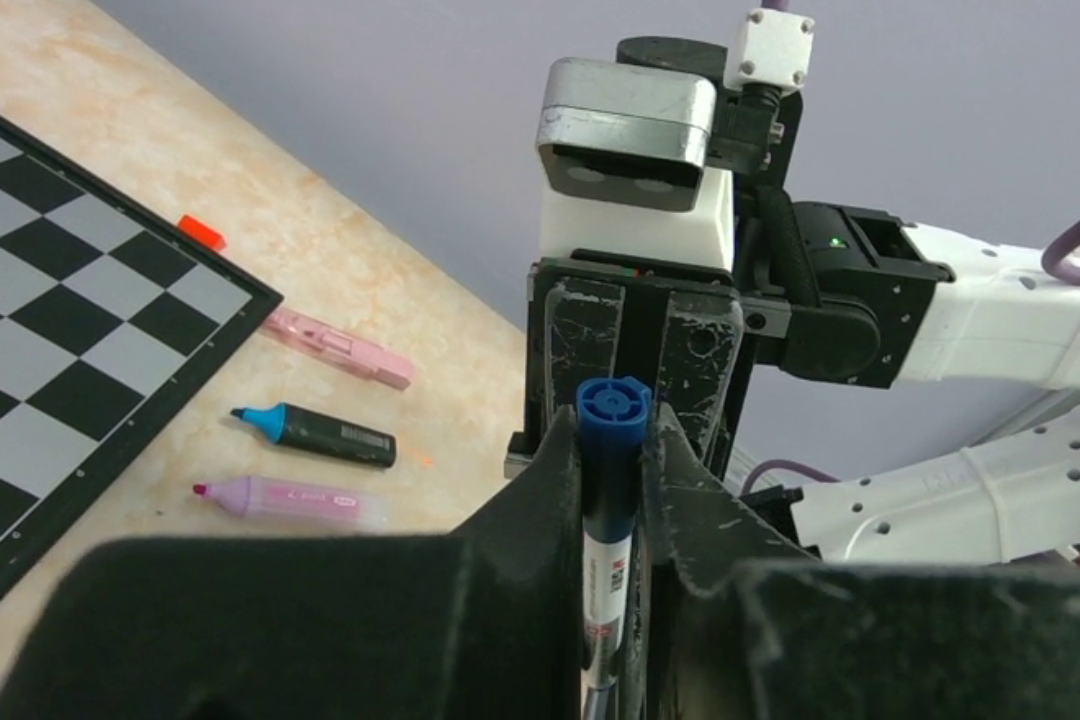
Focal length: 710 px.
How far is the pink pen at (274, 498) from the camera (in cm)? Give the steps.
Real size ≈ 10.3 cm
Opposite edges: (193, 489), (383, 512)
Size in the image = √((383 − 193)² + (512 − 489)²) = 191 px
Distance = focal length × real size / size in the image = 710 × 10.3 / 191 = 38.3 cm
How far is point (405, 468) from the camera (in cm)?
46.2
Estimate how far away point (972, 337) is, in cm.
30.5
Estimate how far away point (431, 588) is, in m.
0.041
